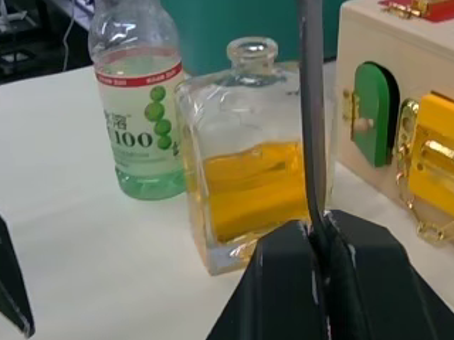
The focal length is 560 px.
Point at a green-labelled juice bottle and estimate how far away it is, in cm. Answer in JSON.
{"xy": [135, 53], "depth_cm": 39.0}
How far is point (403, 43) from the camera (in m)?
0.380
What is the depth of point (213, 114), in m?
0.333
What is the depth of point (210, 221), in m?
0.358
